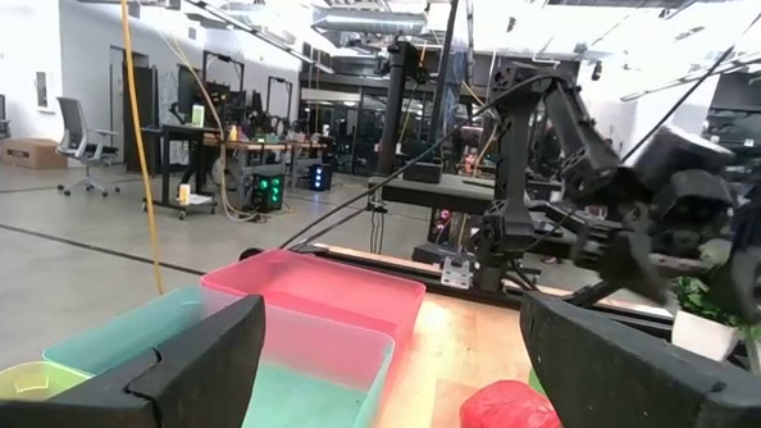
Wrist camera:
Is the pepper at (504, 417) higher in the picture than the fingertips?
No
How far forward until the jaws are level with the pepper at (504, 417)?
About 15.8 cm
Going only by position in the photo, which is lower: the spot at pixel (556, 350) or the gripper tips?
The spot at pixel (556, 350)
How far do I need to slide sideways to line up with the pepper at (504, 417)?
Right 10.6 cm
